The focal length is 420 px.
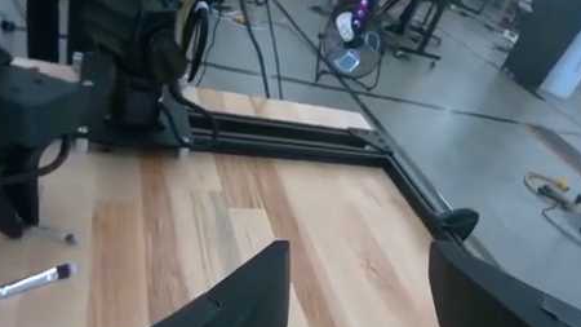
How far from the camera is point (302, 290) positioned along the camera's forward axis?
397 mm

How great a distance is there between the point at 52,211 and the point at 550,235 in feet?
9.223

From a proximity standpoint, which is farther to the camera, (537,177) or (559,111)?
(559,111)

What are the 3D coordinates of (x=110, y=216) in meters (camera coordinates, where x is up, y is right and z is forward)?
(-0.050, -0.168, 0.401)

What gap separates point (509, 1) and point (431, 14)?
1293mm

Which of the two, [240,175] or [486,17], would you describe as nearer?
[240,175]

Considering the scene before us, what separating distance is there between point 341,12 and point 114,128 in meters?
3.158

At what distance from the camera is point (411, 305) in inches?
16.62

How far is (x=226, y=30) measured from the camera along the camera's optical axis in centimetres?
351.7

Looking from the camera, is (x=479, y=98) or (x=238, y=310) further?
(x=479, y=98)

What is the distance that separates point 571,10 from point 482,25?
990mm

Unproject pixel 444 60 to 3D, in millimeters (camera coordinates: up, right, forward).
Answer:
(1252, 1879, 4999)

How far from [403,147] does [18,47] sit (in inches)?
88.62

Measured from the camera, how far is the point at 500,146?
3.424 meters

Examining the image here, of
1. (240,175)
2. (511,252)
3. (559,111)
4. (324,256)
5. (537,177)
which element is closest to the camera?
(324,256)

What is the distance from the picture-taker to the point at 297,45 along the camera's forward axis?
12.433ft

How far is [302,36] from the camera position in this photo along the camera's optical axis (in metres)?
4.031

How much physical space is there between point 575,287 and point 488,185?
86.1 cm

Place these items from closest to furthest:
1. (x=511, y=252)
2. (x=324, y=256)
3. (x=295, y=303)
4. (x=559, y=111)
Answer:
1. (x=295, y=303)
2. (x=324, y=256)
3. (x=511, y=252)
4. (x=559, y=111)

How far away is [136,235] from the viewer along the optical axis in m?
0.391

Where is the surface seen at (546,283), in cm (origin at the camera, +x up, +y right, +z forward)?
(-62.8, 134.3, 206.0)

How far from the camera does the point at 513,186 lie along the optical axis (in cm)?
287.1

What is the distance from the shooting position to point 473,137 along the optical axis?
133.77 inches
